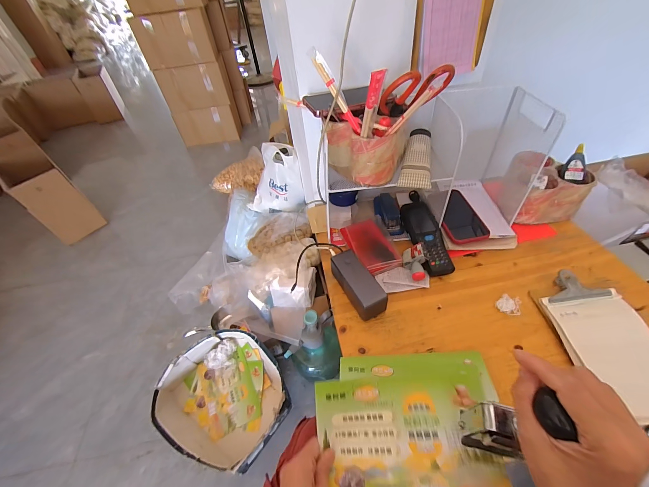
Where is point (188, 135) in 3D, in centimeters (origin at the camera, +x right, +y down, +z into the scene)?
(-90.5, -71.9, 187.6)

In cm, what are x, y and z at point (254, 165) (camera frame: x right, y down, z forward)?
(-33.1, -36.6, 132.7)

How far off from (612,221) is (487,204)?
2.485 feet

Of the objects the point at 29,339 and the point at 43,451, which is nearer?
the point at 43,451

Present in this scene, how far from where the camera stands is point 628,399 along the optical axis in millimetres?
388

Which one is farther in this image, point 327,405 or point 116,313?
point 116,313

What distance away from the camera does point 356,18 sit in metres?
0.484

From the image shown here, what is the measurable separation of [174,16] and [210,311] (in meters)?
1.510

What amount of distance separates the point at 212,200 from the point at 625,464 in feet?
6.102

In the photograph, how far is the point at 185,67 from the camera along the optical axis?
160.3 centimetres

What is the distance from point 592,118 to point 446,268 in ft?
3.779

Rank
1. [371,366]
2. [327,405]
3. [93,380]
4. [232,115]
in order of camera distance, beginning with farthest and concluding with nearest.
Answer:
[232,115] → [93,380] → [371,366] → [327,405]

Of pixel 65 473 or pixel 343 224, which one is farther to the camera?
pixel 65 473

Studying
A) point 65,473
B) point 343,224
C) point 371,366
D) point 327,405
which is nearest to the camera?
point 327,405

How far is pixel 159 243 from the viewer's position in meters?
1.367

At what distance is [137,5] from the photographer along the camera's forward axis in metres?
1.407

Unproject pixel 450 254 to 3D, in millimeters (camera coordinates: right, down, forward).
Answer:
(257, 23, 575)

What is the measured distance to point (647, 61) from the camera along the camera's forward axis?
3.203 ft

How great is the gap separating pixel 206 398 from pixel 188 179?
4.586ft

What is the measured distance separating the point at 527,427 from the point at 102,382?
1234 millimetres

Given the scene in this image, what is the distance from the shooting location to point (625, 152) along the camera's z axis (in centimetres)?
112.8

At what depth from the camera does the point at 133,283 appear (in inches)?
51.80

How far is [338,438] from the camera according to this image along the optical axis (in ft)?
1.162
